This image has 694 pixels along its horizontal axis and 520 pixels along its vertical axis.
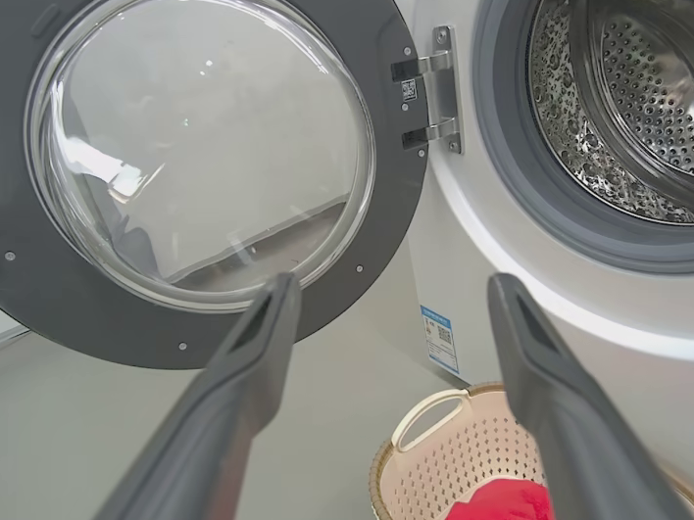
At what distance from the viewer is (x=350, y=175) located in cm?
47.5

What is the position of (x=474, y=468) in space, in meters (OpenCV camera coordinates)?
(0.153, 0.251, 0.556)

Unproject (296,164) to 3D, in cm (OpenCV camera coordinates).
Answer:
(-4.6, -8.8, 44.8)

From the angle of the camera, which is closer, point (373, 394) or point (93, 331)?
point (93, 331)

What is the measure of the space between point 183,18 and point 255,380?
1.247 ft

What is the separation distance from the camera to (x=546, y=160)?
500 millimetres

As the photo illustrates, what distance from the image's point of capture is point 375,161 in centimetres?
48.1

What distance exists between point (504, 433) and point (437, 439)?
0.086 m

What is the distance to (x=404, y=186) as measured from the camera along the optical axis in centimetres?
52.6

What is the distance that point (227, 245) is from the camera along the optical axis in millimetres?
439

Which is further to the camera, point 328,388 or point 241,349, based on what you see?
point 328,388

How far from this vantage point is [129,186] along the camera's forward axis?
0.391 metres

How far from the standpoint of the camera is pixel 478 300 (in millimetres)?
585

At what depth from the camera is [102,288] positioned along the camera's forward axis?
0.428m

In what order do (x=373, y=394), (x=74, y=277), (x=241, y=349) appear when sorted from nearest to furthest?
(x=241, y=349)
(x=74, y=277)
(x=373, y=394)

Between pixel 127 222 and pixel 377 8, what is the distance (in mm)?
303

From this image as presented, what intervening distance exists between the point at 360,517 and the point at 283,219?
383 mm

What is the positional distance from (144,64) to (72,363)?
32.56 inches

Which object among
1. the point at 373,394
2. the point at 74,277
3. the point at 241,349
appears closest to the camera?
the point at 241,349

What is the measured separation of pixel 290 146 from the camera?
1.445ft

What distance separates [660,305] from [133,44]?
492 millimetres

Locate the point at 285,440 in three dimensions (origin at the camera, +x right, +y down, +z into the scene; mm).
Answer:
(-93, 272, 718)
